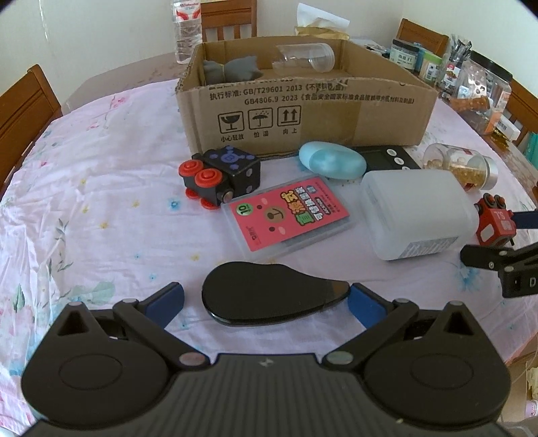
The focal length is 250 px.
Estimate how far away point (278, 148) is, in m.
0.220
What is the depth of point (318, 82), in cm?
17.2
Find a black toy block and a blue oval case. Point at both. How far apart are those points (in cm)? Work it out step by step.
Black toy block: pixel (219, 175), depth ≈ 17.1 cm
Blue oval case: pixel (331, 160), depth ≈ 18.5 cm
Gap across the image ≈ 8.5 cm
Depth gap = 18.5 - 17.1 = 1.4 cm
Straight-line distance = √(gap across the image² + depth gap²) = √(8.5² + 1.4²) = 8.6 cm
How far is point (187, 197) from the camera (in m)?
0.197
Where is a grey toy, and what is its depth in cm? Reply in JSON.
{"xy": [232, 69], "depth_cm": 26.2}
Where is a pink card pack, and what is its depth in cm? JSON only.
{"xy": [289, 219], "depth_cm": 17.3}
